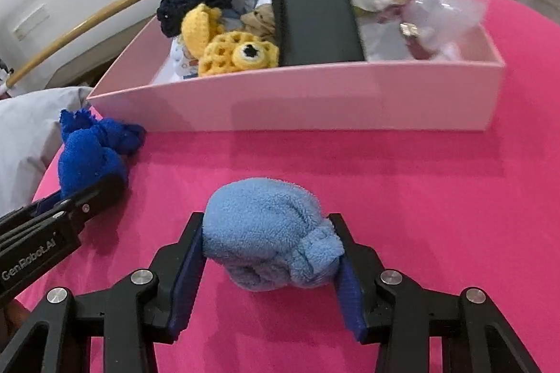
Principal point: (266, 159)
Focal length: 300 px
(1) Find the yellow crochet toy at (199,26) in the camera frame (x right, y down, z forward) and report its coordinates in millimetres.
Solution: (-43, -83, 188)
